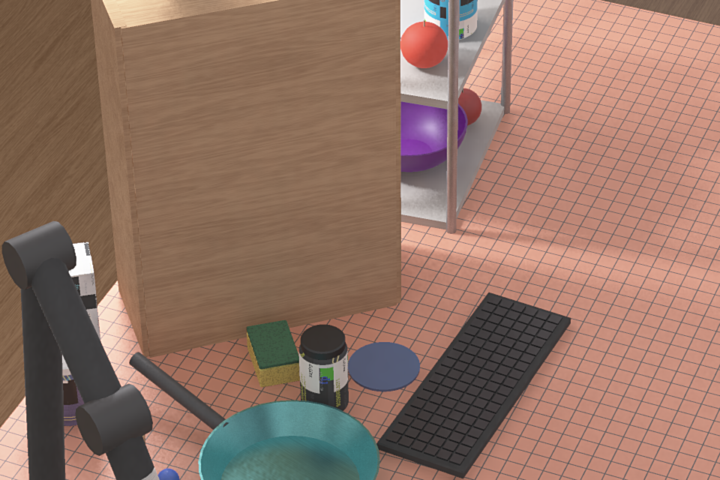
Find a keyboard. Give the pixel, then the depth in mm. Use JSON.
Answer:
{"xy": [474, 385], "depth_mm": 3414}

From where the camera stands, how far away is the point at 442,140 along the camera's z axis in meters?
3.848

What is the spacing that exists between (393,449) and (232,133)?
1.563 feet

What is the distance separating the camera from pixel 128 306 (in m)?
3.541

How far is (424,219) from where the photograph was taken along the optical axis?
3.714 meters

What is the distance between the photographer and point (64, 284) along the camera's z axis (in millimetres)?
2756

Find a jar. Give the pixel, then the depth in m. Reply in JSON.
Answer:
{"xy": [324, 366], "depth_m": 3.325}

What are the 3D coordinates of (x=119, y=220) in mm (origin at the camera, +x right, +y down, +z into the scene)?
(-336, -28, 3454)

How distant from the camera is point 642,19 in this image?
4.155 meters

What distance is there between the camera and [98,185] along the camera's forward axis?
17.170 feet

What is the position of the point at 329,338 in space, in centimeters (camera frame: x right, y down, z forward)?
(-4.1, 13.3, 333.5)

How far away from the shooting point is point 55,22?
225.56 inches

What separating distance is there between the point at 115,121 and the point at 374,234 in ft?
1.374

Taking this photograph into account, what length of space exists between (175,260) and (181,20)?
38.9 centimetres

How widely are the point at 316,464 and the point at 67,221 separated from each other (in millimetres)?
1937

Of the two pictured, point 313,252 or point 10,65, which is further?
point 10,65

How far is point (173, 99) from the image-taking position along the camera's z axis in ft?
10.624

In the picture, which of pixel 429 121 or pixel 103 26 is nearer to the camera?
pixel 103 26
